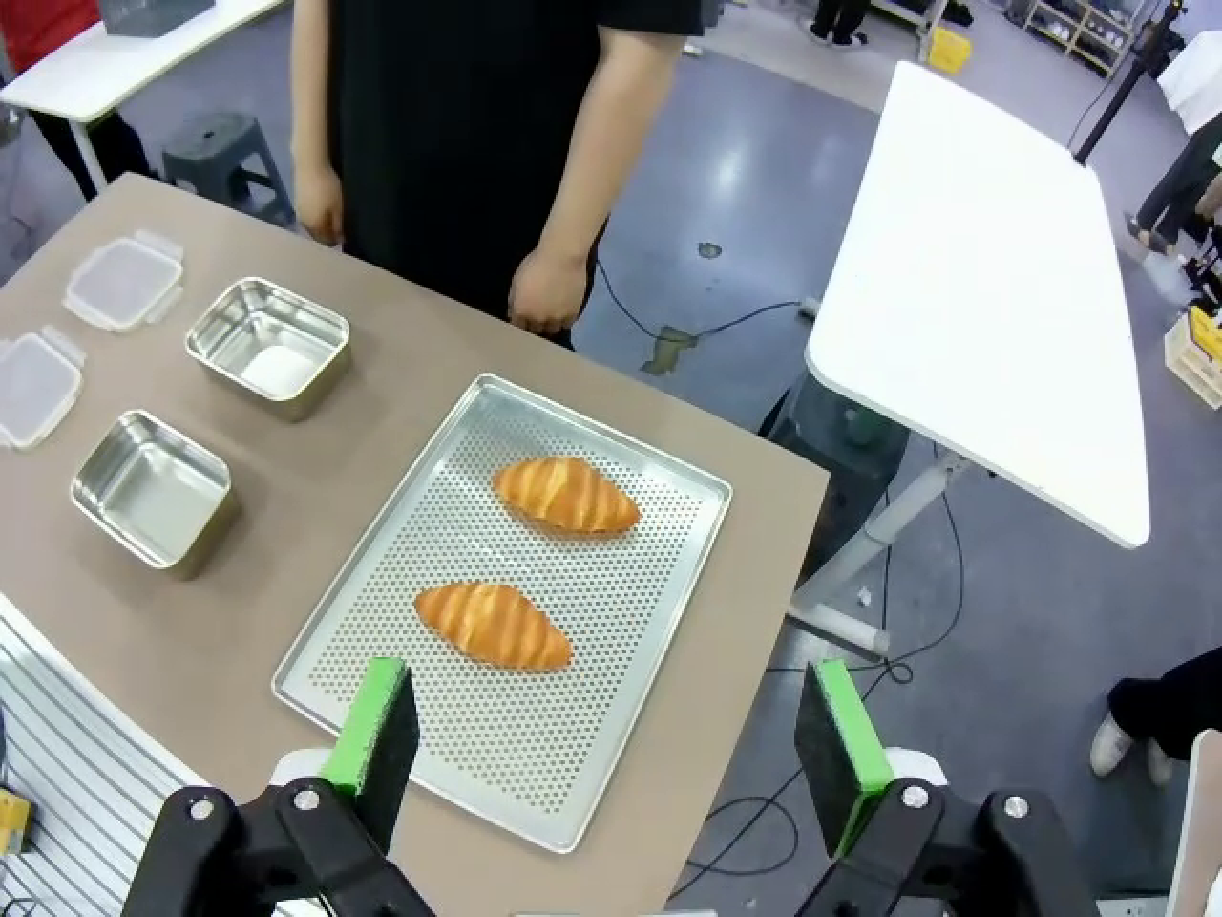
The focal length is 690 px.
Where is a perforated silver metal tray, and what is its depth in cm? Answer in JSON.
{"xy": [520, 749], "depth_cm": 57.4}
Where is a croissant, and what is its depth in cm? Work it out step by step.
Pixel: (493, 625)
Edge pixels: (419, 615), (563, 633)
Size in the image = √((563 - 419)² + (633 - 615)²) = 145 px
Physical size ≈ 13.1 cm
Depth = focal length × physical size / size in the image = 690 × 13.1 / 145 = 62.3 cm
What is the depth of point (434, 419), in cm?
72.7
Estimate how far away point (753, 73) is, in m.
2.94
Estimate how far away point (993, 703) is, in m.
1.56
